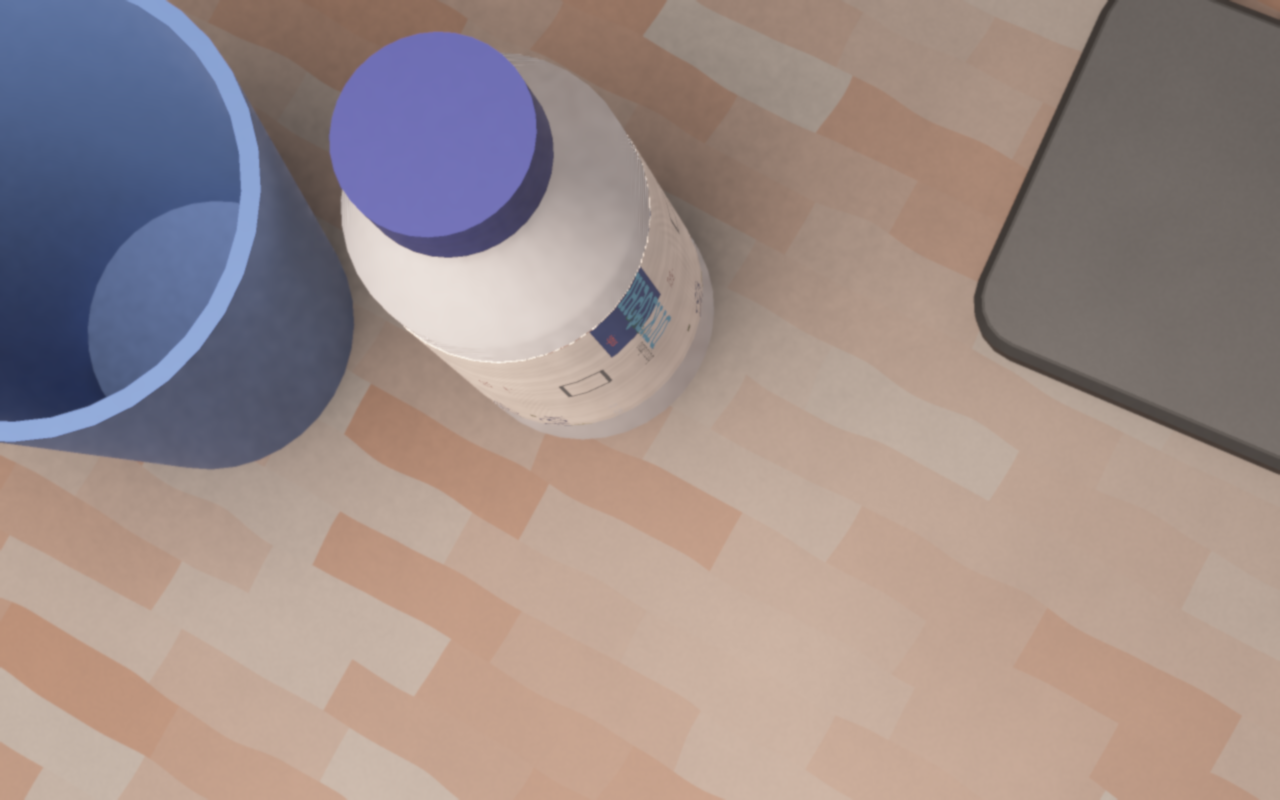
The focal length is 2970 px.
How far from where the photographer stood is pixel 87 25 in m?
0.474

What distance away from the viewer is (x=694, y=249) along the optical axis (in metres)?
0.518

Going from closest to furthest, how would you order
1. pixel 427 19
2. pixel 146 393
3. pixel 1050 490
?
pixel 146 393
pixel 1050 490
pixel 427 19

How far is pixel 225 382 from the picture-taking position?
0.472 metres

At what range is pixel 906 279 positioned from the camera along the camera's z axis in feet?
1.738

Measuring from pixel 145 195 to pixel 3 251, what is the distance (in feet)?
0.111

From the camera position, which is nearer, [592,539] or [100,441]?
[100,441]

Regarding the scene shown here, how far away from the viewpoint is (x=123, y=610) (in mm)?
542

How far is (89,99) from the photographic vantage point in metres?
0.502

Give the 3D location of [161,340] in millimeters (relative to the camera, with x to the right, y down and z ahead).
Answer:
(-88, -11, 546)

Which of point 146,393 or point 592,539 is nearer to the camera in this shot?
point 146,393

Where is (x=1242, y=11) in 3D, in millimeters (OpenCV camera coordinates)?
(106, -68, 520)

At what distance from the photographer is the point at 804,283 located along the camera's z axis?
53.3 centimetres

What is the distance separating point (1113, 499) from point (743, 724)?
0.248ft

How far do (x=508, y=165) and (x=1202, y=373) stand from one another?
15.1 centimetres

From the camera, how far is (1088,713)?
511 millimetres

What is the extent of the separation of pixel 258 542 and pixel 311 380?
3.8 centimetres

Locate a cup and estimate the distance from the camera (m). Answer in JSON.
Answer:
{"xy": [152, 248], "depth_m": 0.550}
